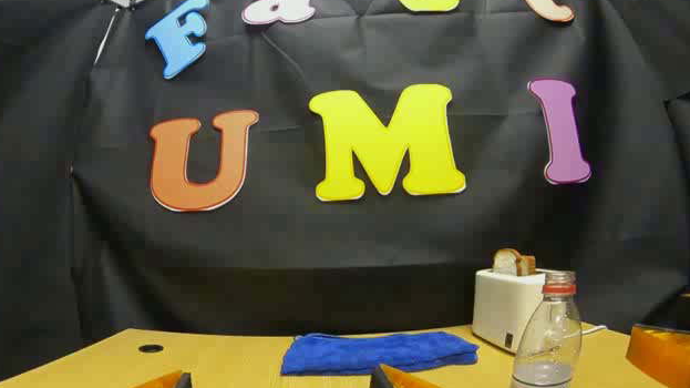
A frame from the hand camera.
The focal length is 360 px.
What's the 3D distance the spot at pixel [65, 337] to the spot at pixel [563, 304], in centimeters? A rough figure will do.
104 centimeters or so.
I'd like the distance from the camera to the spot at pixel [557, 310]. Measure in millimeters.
Around 217 millimeters.
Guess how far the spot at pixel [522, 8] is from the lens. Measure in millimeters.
About 819 millimeters.
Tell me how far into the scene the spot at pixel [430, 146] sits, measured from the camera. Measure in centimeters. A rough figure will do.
Maybe 78 centimeters.
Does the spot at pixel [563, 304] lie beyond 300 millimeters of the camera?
no
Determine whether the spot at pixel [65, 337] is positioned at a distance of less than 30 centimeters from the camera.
no
